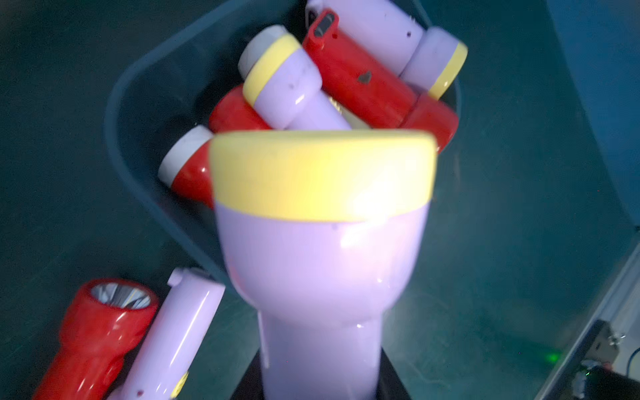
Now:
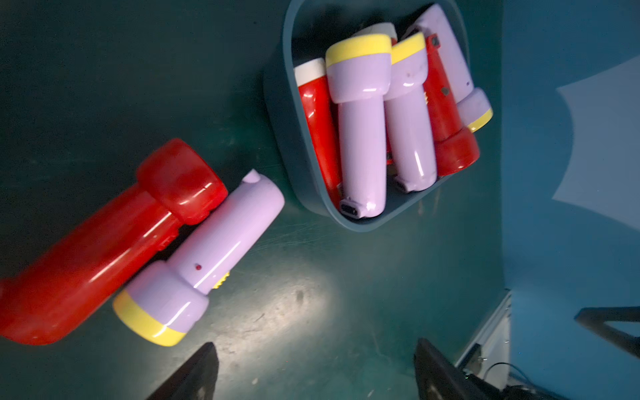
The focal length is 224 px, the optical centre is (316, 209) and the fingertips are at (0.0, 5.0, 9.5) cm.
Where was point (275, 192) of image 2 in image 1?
[201, 285]
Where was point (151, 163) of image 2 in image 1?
[64, 327]
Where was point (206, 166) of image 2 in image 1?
[107, 305]
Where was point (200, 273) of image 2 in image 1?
[144, 397]
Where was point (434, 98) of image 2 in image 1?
[355, 91]
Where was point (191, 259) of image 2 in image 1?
[133, 386]
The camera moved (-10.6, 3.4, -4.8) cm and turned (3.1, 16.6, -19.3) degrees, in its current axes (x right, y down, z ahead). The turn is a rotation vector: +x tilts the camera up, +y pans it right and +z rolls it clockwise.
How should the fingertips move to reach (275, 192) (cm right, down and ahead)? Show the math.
Same point in image 1: (201, 285)
Lens distortion: small
With the camera's turn undone = (201, 285) rotated by (-3.1, -16.6, 19.3) degrees = (70, 253)
Shift in x = 70 - 275 = -205 px
Pixels from centre = 70 - 316 = -246 px
Depth = (focal length * move right - pixels from centre * move ahead) / shift = (224 * (-10.6) - (-246) * (-4.8)) / (-205) = (-2374.4 - 1180.8) / (-205) = -3555.2 / (-205) = 17.3 cm
Right of the camera = (x - centre x) * depth / focal length = (275 - 316) * 17.3 / 224 = -3.2 cm
Down from the camera = (y - centre y) * depth / focal length = (192 - 209) * 17.3 / 224 = -1.3 cm
Offset = (right, down, depth) - fingertips = (-3.2, -1.3, 17.3) - (0.0, 5.0, 9.5) = (-3.2, -6.3, 7.8) cm
Between the fingers? no
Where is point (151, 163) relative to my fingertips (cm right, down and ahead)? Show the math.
Same point in image 1: (64, 327)
Lens distortion: small
With the camera's turn undone = (64, 327) rotated by (-3.1, -16.6, 19.3) degrees = (-234, 256)
Shift in x = -234 - 151 = -385 px
Pixels from centre = -234 - 316 = -550 px
Depth = (focal length * move right - pixels from centre * move ahead) / shift = (224 * (-10.6) - (-550) * (-4.8)) / (-385) = (-2374.4 - 2640) / (-385) = -5014.4 / (-385) = 13.0 cm
Right of the camera ≈ -9.6 cm
Down from the camera ≈ -2.5 cm
Offset = (right, down, depth) - fingertips = (-9.6, -2.5, 13.0) - (0.0, 5.0, 9.5) = (-9.6, -7.5, 3.5) cm
Between the fingers? no
